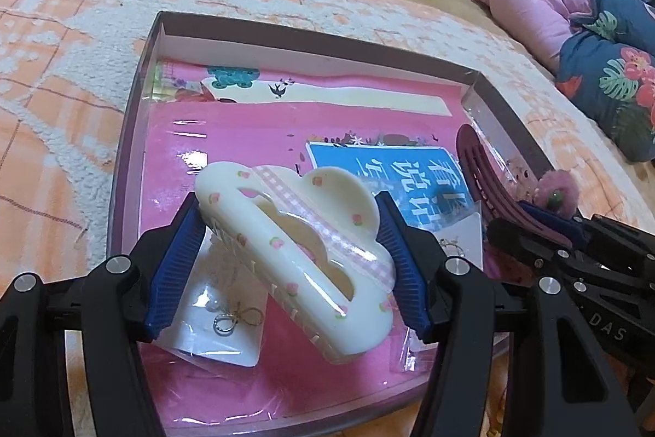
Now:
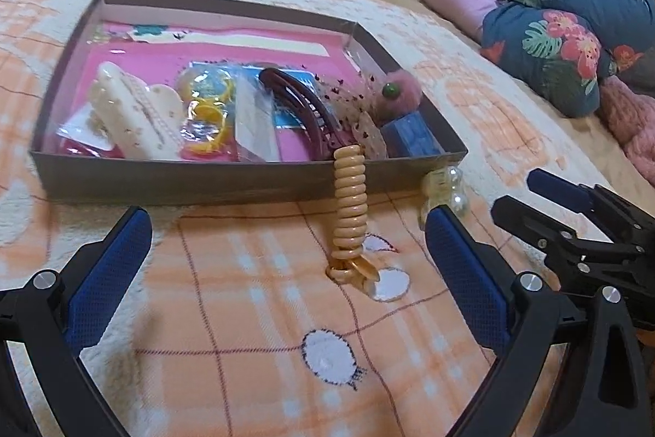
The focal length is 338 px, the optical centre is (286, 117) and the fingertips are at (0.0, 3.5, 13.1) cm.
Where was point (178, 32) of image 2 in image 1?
[275, 83]
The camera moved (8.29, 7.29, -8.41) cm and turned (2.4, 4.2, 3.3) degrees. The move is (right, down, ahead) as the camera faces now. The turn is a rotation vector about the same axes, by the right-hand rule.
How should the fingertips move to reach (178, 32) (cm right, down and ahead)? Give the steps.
Match in image 1: (275, 83)
Lens distortion: too large to triangulate
Depth ≈ 32.4 cm
Right of the camera ≈ -11.0 cm
Down from the camera ≈ -8.7 cm
Offset = (right, down, depth) - fingertips = (-11.0, -8.7, 32.4) - (0.0, 3.5, 13.1) = (-11.0, -12.2, 19.3) cm
If I closed now, would that point be between the fingertips? no
